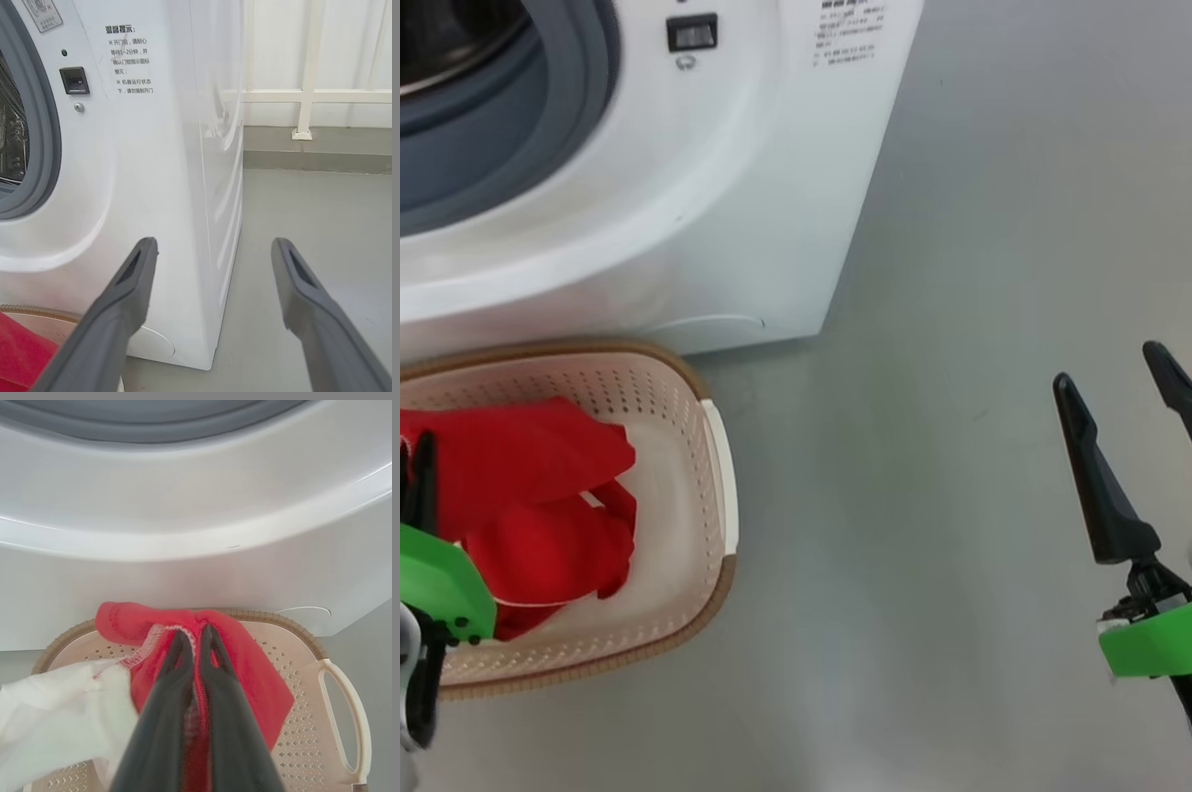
How far does the point at [212, 346] lie from the point of view of this shot, in cm?
Answer: 44.7 cm.
From the white railing near [388, 97], how far is the point at [8, 376], in cm?
Answer: 124.3 cm.
Give me the range from the camera to the white railing near [388, 97]. (Unit: cm)
Answer: 99.9 cm.
50 cm: is the point at [389, 105] farther than that from the camera? (Y/N)
Answer: Y.
By what amount is the point at [184, 227] deeper than the point at [141, 38], in cm?
Answer: 8.2 cm.
